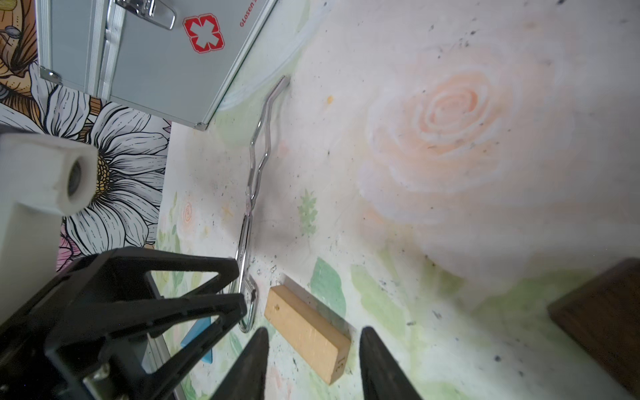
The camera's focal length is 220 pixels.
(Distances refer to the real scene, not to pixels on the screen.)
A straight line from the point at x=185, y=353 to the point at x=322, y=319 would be 8.6 centimetres long.
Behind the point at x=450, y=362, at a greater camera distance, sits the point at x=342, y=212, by 5.0 centimetres.
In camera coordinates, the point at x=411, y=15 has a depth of 13.3 centimetres.
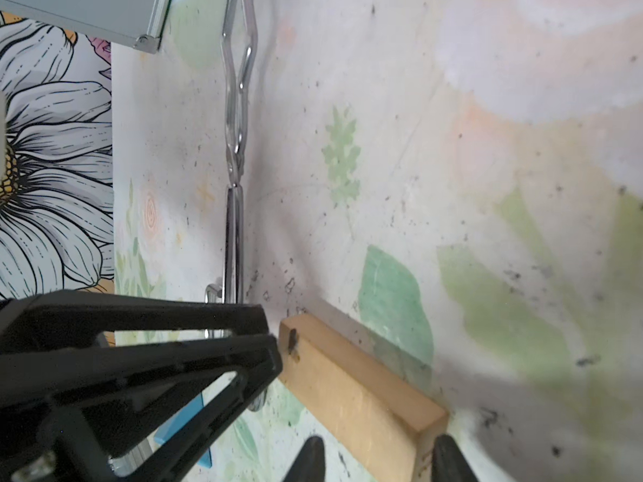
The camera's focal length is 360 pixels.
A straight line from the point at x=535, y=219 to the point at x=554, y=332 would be 2.5 centimetres long.
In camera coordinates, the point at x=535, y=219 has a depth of 8.0 centimetres.
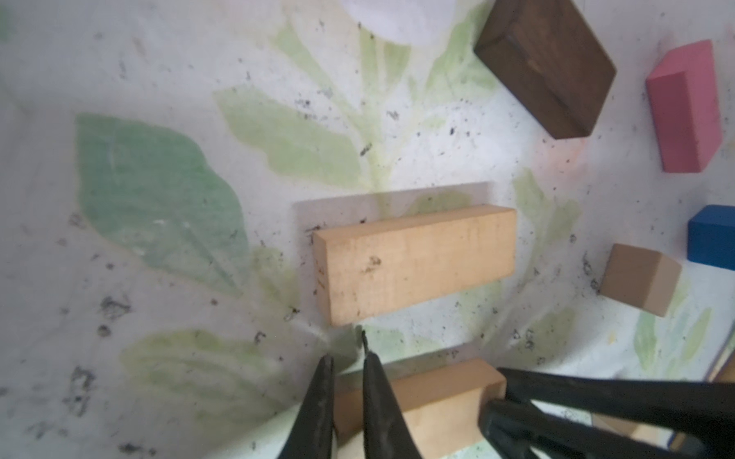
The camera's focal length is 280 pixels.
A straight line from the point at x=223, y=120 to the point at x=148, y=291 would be 4.7 centimetres long.
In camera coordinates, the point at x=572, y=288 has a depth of 15.7 centimetres.
